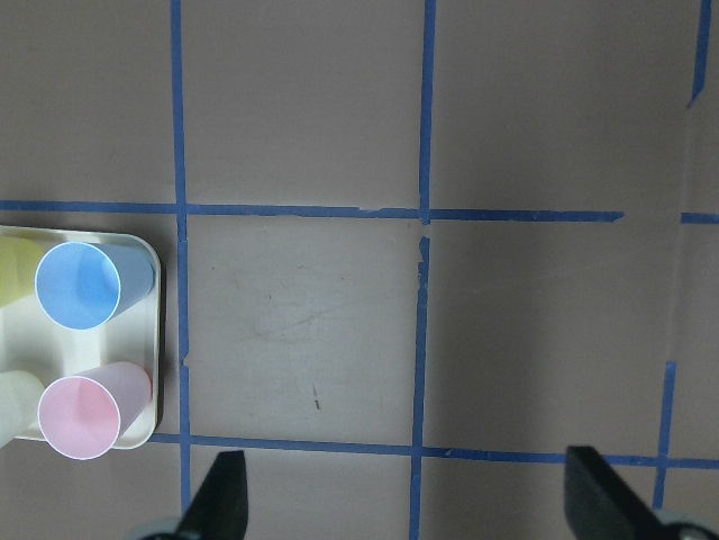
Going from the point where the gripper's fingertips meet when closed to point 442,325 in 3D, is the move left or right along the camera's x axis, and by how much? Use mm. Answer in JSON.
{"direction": "right", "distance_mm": 66}

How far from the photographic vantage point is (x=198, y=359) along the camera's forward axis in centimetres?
53.7

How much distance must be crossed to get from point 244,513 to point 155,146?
44.9 cm

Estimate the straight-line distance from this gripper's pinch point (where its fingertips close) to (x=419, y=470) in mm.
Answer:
404

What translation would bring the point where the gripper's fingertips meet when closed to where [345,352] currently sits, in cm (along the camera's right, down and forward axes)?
(-3.0, 2.4, 36.4)

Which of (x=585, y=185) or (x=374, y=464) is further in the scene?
(x=374, y=464)

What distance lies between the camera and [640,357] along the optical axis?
1.651ft

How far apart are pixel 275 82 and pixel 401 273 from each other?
0.22 meters

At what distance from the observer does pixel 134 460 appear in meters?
0.56

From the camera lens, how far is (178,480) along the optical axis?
1.822 feet

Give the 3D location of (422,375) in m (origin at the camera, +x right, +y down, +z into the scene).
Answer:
(0.060, 0.103, 0.521)

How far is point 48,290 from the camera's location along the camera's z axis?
458 mm

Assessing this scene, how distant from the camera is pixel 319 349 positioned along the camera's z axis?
0.53m

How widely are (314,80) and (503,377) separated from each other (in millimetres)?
341

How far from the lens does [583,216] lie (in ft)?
1.61

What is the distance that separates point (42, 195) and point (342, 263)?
312 millimetres

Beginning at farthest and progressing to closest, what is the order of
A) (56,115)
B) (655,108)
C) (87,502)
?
1. (87,502)
2. (56,115)
3. (655,108)

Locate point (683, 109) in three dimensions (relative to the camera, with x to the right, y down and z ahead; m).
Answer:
(0.292, -0.148, 0.473)

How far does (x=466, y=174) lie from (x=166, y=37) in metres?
0.32

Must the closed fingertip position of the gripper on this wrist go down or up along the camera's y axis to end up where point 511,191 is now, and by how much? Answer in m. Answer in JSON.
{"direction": "up", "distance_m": 0.133}

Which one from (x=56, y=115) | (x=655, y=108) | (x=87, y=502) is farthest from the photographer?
(x=87, y=502)

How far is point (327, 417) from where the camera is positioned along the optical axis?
53.4 centimetres

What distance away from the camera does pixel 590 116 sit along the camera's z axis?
479 mm

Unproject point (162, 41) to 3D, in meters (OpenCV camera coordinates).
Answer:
(-0.192, -0.221, 0.498)

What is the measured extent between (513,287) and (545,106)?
6.72 inches

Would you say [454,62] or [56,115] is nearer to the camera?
[454,62]

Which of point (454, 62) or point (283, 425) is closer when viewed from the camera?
point (454, 62)
